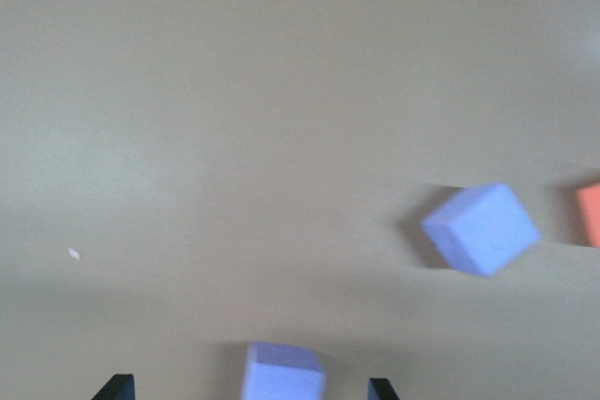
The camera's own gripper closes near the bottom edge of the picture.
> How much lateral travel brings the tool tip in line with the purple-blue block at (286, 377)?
About 1.8 cm right, I think.
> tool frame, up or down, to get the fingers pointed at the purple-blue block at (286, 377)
Move the gripper down.
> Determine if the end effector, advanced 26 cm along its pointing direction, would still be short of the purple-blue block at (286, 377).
nope
